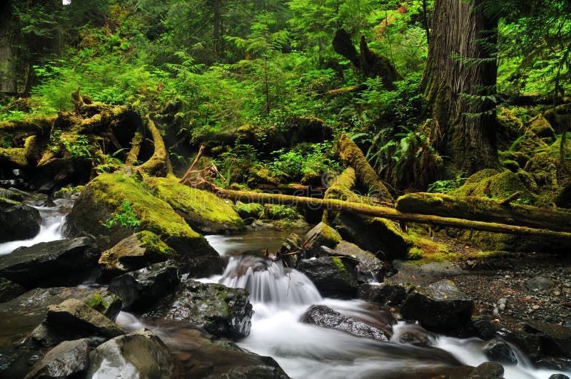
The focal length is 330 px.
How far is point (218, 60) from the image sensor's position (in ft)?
61.3

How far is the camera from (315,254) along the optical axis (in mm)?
6121

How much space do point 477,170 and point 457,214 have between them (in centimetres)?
258

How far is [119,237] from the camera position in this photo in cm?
554

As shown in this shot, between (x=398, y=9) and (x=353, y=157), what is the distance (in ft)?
46.4

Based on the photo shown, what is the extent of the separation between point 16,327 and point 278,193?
282 inches

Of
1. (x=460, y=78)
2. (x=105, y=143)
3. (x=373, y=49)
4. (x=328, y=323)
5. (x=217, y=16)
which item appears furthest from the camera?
(x=217, y=16)

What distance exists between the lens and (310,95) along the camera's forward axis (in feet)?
47.5

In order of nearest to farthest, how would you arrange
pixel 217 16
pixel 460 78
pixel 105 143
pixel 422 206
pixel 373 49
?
pixel 422 206 < pixel 460 78 < pixel 105 143 < pixel 373 49 < pixel 217 16

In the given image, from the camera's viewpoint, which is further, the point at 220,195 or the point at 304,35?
the point at 304,35

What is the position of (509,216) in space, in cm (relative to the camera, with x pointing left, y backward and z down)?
(-378, -549, 45)

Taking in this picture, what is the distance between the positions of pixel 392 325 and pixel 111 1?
2813 cm

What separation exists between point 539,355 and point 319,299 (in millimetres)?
2902

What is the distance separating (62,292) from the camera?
4465 millimetres

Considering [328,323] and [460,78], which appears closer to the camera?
[328,323]

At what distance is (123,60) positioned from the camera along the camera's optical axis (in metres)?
18.4

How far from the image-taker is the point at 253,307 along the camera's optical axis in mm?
5105

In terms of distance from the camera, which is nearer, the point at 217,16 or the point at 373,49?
the point at 373,49

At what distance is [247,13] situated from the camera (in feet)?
62.9

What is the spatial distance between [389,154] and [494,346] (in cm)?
576

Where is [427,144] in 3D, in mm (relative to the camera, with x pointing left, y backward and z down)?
(-3541, -8109, -1109)

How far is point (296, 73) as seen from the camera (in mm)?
15461

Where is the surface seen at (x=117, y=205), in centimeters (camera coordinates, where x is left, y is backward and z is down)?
(301, -584, 29)
